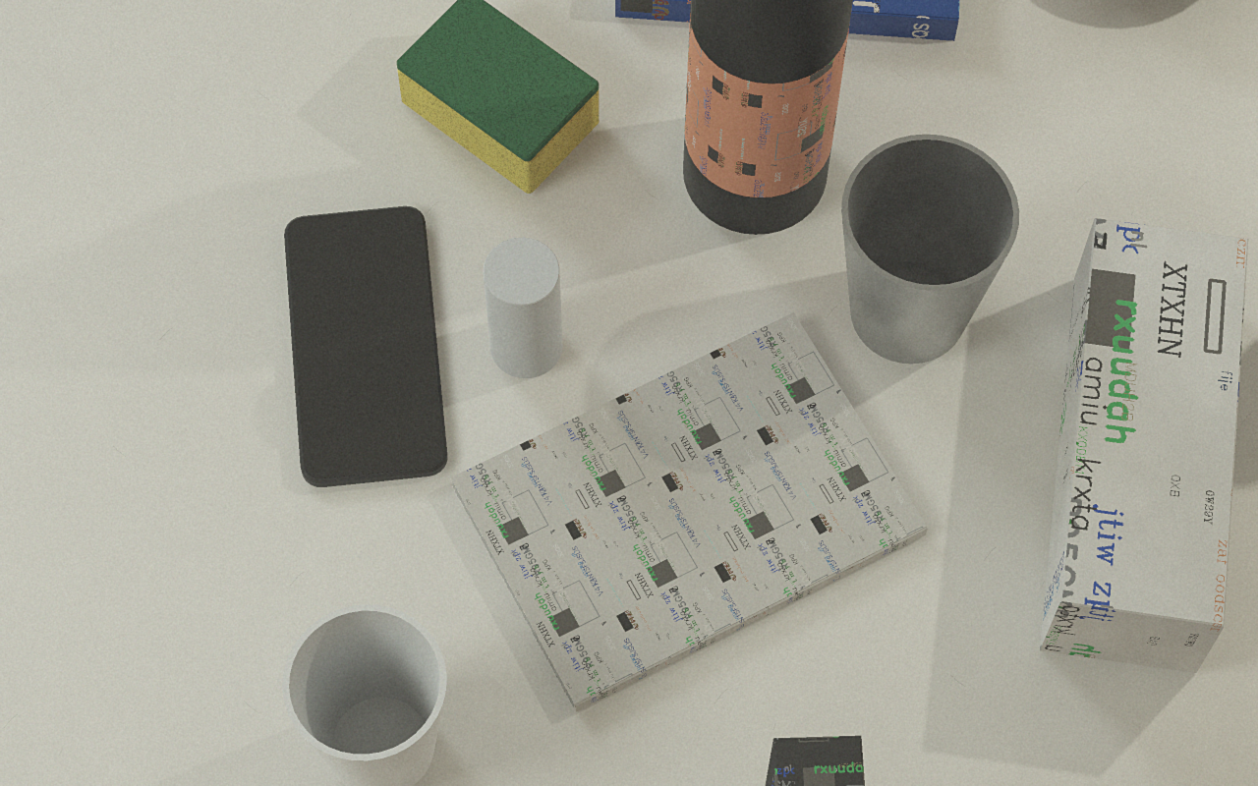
Quick check: how far is the sponge at [498, 91] from the cup at [923, 238] (cm)? Just the number.
23

Find the distance between the surface at [871, 14] and the camera. Report lengths in cm. Just the number.
145

Camera-to-book at [686, 510] range (cm)? Just the number.
134

What is the distance between the camera and the cylinder at [523, 307] (cm)? Just the number.
130

